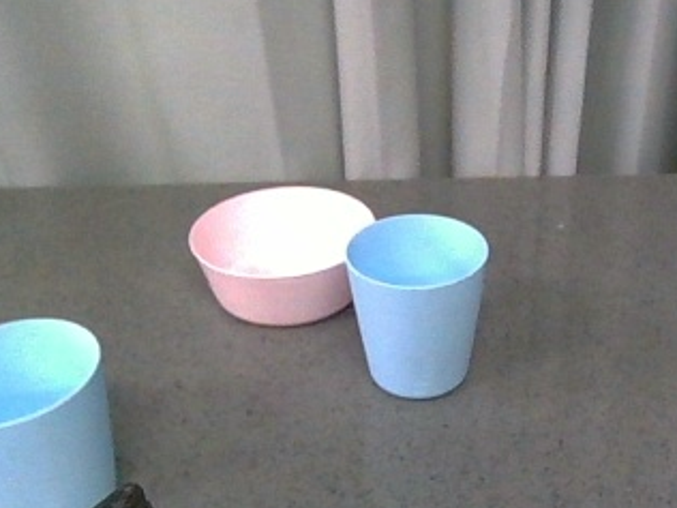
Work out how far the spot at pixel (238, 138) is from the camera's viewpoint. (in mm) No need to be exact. about 734 millimetres
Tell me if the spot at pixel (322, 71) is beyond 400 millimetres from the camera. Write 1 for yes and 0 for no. 1
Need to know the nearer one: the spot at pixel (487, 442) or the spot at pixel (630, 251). the spot at pixel (487, 442)
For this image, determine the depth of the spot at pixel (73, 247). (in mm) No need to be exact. about 662 millimetres
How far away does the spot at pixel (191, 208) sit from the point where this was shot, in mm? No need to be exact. about 706 millimetres
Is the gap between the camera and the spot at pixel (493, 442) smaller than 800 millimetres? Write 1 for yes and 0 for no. 1
